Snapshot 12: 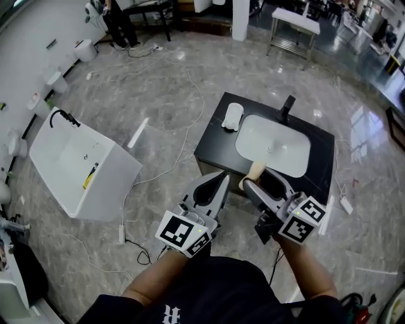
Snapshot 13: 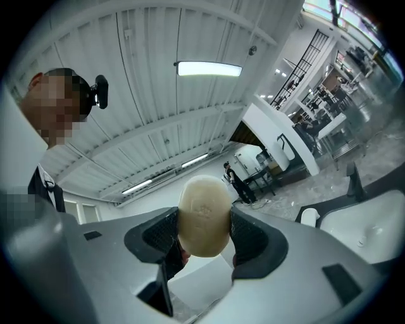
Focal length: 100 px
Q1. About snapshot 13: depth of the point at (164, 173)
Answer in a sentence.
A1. Relative to the camera, the point at (164, 173) sits at a depth of 3.71 m.

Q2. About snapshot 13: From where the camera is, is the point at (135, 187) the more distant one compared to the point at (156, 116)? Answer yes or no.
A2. Yes.

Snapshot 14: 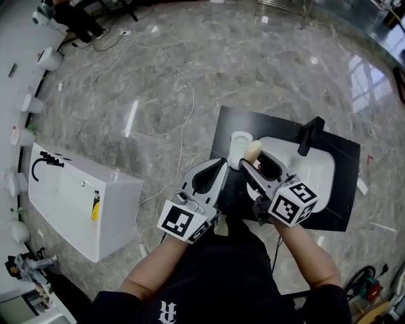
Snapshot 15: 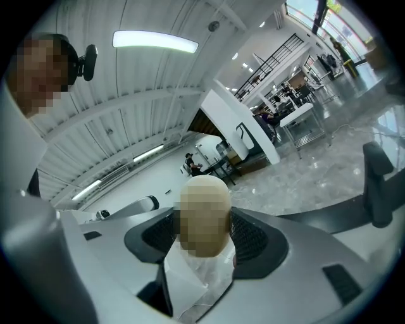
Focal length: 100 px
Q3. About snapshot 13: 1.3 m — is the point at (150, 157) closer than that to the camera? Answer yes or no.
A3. No.

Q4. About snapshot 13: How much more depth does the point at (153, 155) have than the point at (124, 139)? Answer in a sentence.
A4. The offset in depth of the point at (153, 155) relative to the point at (124, 139) is 1.15 m.

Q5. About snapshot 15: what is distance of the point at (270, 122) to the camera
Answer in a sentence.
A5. The point at (270, 122) lies at roughly 2.37 m from the camera.

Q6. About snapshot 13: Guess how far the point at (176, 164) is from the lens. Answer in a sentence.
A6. The z-distance from the camera to the point at (176, 164) is 3.91 m.

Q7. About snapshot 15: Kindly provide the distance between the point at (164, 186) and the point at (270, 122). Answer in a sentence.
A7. A straight line from the point at (164, 186) to the point at (270, 122) would be 4.65 m long.

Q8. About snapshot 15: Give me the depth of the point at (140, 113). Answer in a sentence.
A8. The estimated depth of the point at (140, 113) from the camera is 1.81 m.

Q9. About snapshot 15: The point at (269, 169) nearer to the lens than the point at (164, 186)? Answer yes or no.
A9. Yes.

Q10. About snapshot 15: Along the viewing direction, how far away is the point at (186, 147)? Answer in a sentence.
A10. The point at (186, 147) has a depth from the camera of 5.14 m.

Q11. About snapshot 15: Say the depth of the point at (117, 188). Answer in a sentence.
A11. Relative to the camera, the point at (117, 188) sits at a depth of 2.98 m.

